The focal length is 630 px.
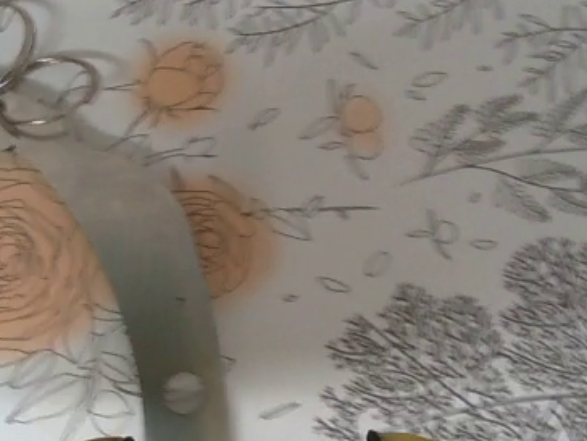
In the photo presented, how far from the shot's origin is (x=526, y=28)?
0.578 ft

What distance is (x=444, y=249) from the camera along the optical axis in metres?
0.162

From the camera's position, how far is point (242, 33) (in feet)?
0.509

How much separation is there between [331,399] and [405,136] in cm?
6.8

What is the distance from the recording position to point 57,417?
0.437ft

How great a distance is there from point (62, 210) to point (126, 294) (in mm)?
24

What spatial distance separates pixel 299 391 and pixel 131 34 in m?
0.093

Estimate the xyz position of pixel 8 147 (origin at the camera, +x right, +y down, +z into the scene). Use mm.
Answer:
(-64, -16, 137)

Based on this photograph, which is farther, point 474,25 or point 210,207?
point 474,25

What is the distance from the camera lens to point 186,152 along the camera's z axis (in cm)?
14.8

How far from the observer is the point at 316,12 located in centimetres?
16.1

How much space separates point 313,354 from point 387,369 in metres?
0.019

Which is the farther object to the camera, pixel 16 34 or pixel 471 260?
pixel 471 260

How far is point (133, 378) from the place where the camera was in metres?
0.139

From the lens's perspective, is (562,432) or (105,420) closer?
(105,420)

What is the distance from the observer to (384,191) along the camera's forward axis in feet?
0.524

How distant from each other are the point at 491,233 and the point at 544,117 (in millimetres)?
36

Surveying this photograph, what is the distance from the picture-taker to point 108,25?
0.147 m

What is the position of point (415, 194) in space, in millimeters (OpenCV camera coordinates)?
(30, -6, 162)

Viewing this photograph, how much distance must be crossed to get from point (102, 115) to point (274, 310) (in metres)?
0.061

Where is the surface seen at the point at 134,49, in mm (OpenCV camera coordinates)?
(-38, -41, 148)
